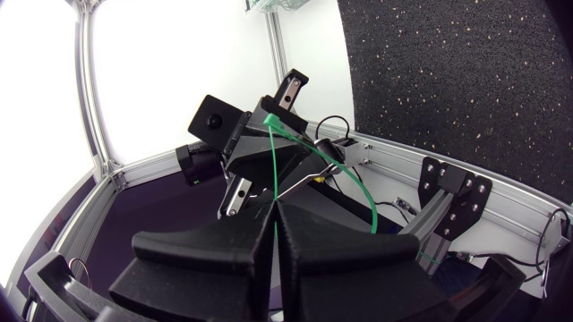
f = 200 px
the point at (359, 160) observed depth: 19.1 in
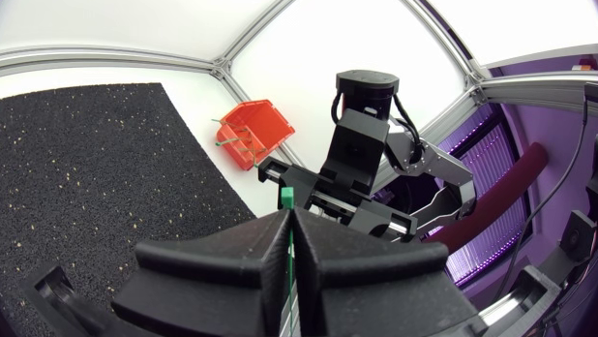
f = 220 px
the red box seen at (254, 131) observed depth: 28.4 in
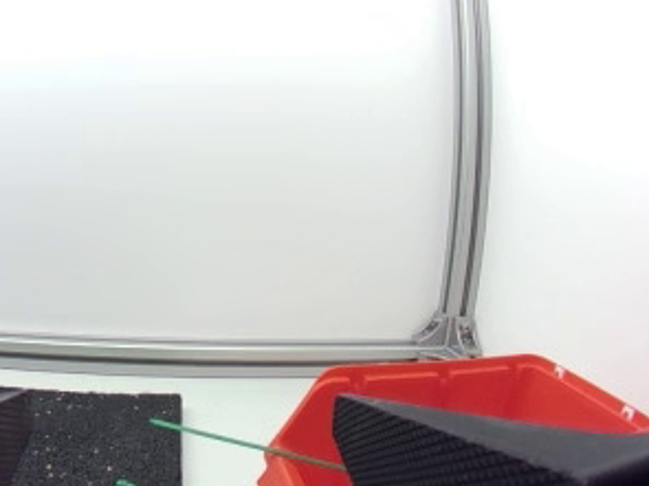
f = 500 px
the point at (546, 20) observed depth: 19.9 in
